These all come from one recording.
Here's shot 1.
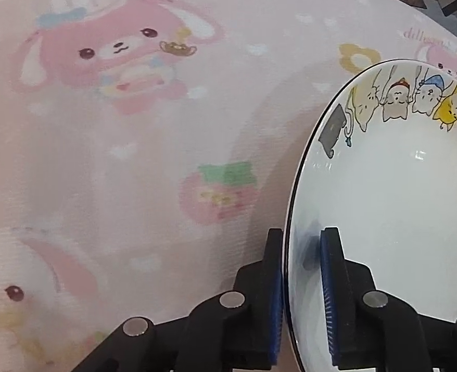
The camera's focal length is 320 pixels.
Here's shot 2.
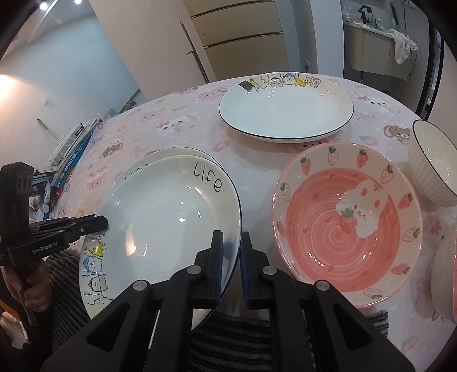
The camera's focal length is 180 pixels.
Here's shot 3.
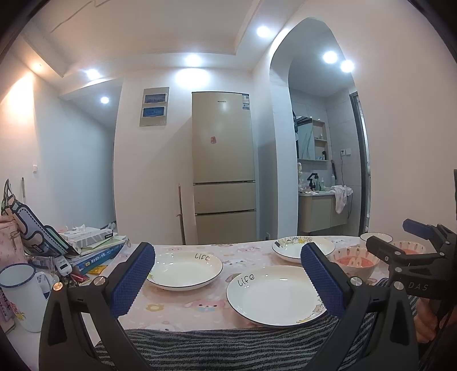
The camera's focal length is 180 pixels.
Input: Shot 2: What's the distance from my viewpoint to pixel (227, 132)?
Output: 252 millimeters
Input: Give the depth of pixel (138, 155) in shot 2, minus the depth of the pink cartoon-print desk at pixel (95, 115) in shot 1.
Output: 175 millimeters
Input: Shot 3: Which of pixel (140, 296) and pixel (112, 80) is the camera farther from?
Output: pixel (112, 80)
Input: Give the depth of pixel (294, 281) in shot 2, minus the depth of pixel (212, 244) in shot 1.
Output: -55 millimeters
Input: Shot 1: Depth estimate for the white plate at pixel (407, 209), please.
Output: 155 millimeters
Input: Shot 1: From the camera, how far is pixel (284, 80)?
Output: 144 millimeters
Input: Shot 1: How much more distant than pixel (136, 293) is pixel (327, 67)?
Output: 43 millimeters
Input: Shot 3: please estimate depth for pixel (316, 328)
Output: 167 millimeters
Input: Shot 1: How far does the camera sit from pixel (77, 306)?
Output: 104 millimeters
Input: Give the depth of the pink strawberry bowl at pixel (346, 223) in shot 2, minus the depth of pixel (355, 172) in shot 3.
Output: -1710 millimeters
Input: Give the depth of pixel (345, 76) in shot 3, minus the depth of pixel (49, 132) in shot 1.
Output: 1423 millimeters
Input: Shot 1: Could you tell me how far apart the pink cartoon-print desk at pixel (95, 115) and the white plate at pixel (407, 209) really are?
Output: 161 millimeters
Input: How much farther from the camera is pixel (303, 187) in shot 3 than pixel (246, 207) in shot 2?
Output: 1900 millimeters
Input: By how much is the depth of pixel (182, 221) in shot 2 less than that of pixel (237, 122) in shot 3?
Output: 1247 millimeters
